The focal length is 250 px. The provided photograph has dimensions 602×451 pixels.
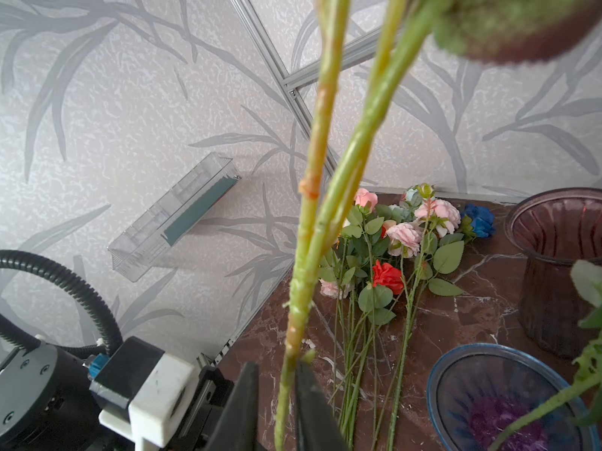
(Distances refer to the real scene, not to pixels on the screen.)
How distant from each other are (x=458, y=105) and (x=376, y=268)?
0.346 metres

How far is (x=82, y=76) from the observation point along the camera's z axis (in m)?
0.498

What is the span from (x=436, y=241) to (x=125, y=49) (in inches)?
30.79

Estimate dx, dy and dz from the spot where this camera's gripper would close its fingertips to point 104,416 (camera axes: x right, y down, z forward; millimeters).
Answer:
(-97, 48, 35)

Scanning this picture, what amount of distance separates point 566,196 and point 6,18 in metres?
0.911

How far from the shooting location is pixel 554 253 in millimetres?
338

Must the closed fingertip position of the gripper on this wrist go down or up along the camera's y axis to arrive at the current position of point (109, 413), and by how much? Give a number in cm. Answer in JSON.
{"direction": "down", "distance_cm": 4.4}

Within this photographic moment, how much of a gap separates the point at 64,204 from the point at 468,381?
75.7 cm

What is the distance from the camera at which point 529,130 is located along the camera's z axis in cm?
50.9

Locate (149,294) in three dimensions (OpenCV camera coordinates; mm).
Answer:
(-420, 179, 655)

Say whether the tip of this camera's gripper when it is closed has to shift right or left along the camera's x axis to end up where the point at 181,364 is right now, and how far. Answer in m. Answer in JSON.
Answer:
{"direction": "left", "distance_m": 0.056}

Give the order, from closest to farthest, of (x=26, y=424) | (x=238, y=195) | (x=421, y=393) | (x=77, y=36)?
(x=26, y=424), (x=421, y=393), (x=77, y=36), (x=238, y=195)

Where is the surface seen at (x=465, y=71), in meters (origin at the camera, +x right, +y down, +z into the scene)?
(0.293, -0.261, 0.500)

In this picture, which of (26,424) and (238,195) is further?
(238,195)

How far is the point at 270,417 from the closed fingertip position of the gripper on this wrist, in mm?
551

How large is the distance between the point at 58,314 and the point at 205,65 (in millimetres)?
682

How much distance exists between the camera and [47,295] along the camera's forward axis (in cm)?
52.1

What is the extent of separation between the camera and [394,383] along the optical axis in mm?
467

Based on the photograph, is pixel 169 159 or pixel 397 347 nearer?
pixel 397 347

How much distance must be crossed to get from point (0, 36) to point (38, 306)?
520 millimetres

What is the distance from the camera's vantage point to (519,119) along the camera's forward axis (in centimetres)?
50.6

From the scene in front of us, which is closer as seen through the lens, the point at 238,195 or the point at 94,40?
the point at 94,40

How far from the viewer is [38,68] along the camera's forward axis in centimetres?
45.5

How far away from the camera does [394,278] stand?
537 millimetres

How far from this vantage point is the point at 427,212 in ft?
1.831

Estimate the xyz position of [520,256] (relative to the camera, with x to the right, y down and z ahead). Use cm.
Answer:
(39.1, 5.2, 50.7)

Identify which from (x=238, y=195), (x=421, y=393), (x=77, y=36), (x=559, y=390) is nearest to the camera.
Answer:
(x=559, y=390)
